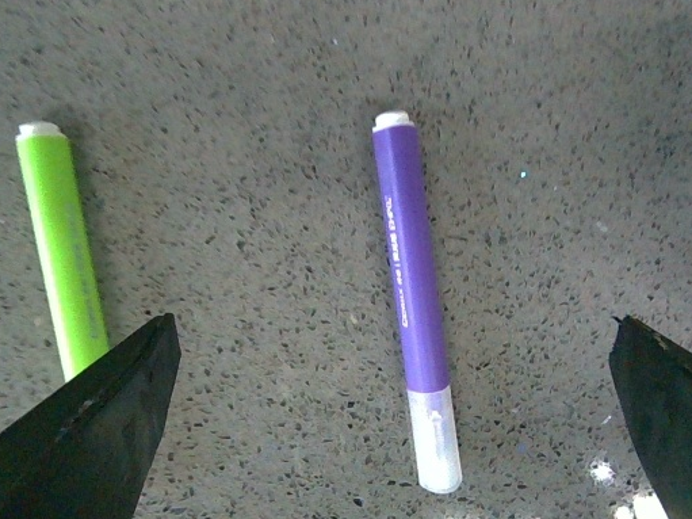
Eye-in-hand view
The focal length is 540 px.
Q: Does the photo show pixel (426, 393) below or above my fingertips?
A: below
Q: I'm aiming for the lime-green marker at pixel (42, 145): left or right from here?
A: left
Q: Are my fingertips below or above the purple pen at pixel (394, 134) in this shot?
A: below
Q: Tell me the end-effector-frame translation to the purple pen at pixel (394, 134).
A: right by 9 millimeters; up by 3 millimeters; forward by 99 millimeters
